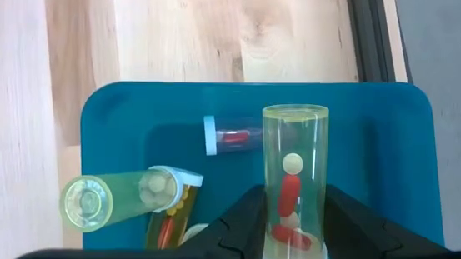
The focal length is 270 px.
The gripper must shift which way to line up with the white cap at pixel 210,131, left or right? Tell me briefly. Hmm, left.
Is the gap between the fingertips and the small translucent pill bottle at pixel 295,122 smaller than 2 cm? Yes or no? no
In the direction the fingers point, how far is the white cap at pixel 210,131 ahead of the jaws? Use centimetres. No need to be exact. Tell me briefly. 7 cm along the approach axis.
